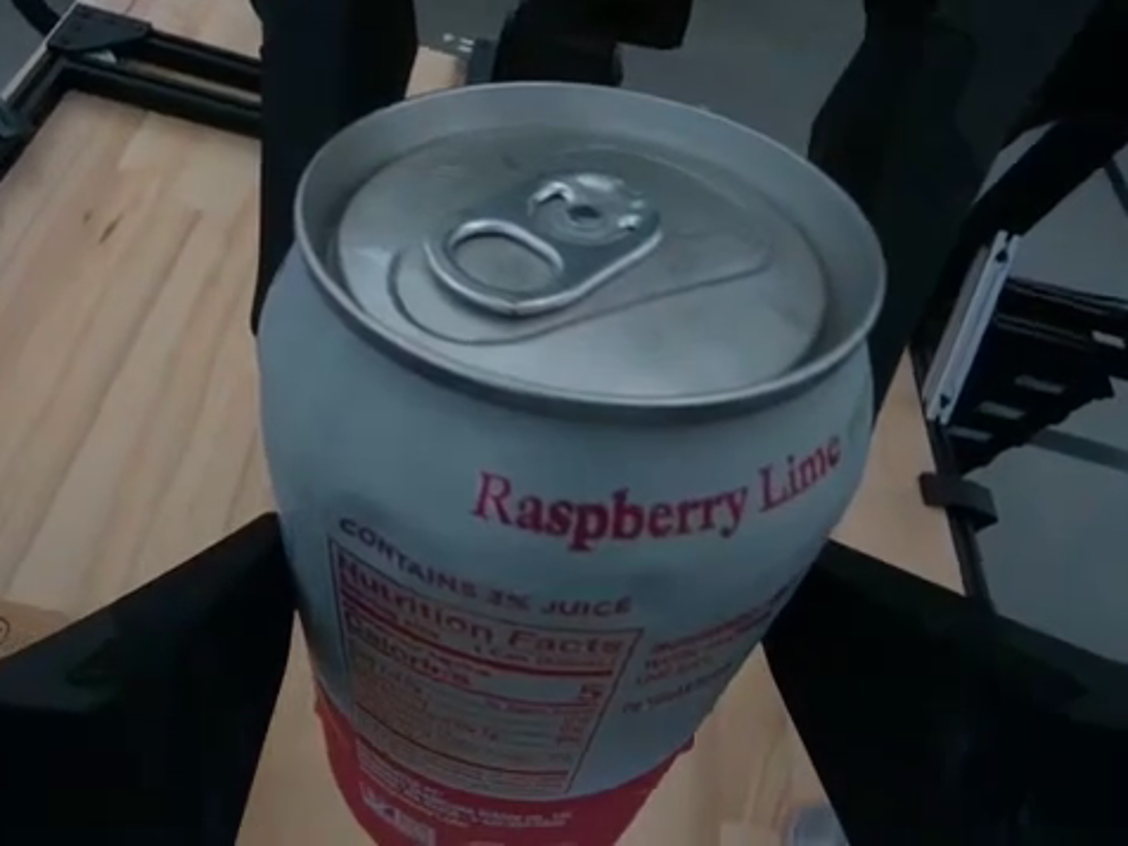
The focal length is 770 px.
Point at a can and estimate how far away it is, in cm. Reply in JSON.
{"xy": [574, 299], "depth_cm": 6.5}
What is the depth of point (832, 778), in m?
0.088
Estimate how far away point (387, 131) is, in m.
0.081
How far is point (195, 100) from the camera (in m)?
0.593
